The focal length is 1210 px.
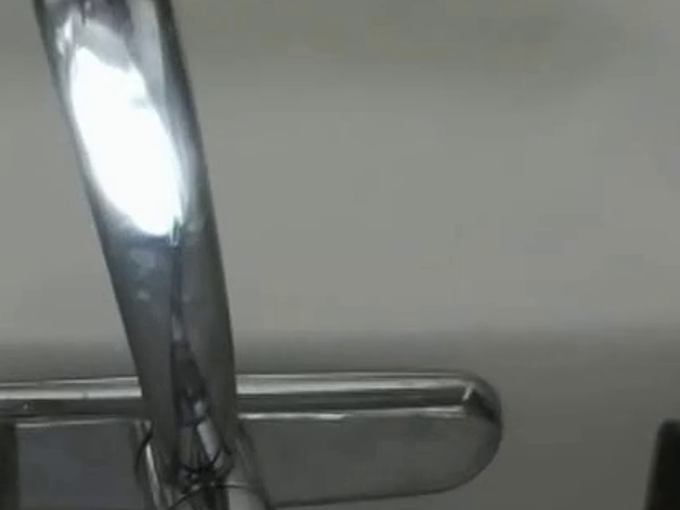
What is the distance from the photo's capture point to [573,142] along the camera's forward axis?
0.58 metres

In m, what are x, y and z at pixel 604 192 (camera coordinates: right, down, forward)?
(0.109, -0.026, 0.547)

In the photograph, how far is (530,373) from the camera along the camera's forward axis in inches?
20.15

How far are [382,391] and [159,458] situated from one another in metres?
0.11

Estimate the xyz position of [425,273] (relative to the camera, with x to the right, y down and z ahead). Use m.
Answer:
(0.031, 0.007, 0.482)

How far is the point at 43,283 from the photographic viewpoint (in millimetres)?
435

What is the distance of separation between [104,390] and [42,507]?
0.06 m

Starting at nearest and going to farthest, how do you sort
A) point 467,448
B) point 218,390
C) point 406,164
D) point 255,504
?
point 218,390 → point 255,504 → point 467,448 → point 406,164

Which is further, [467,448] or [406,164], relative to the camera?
[406,164]

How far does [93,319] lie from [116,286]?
159mm

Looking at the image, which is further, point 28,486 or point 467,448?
point 467,448

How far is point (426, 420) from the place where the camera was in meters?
0.50

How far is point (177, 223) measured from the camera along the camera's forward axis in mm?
286

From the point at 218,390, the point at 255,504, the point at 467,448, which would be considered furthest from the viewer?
the point at 467,448

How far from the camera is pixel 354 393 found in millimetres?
485

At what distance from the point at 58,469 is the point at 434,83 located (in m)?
0.28

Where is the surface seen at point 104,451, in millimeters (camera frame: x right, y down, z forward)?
(-90, 76, 458)

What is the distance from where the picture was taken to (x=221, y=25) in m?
0.60

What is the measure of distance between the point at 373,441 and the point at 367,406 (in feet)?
0.05

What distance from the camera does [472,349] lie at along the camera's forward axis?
0.50 metres

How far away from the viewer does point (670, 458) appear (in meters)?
0.16

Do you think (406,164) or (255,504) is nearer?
(255,504)

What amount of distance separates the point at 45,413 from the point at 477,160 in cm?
24.3
